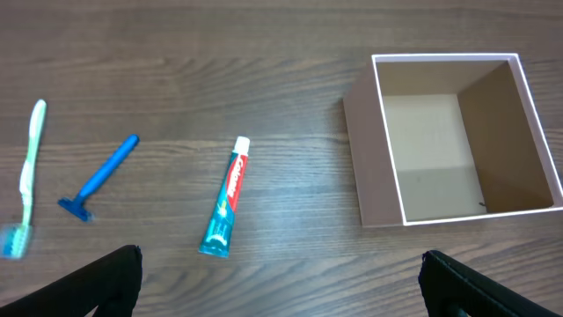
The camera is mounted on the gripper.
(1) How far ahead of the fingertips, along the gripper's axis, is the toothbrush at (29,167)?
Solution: 22.6 cm.
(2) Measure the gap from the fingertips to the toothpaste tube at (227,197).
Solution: 25.6 cm.
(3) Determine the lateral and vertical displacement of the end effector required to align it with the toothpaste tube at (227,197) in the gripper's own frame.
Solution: Left: 6.6 cm, down: 11.9 cm.
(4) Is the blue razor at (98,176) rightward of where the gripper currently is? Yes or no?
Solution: No.
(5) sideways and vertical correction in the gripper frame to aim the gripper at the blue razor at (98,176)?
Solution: Left: 21.7 cm, down: 9.3 cm.
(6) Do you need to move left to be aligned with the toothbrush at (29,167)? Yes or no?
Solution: Yes.
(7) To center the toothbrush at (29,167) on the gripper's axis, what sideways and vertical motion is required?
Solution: Left: 30.1 cm, down: 8.5 cm.
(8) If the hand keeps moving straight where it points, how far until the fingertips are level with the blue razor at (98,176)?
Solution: 21.9 cm.
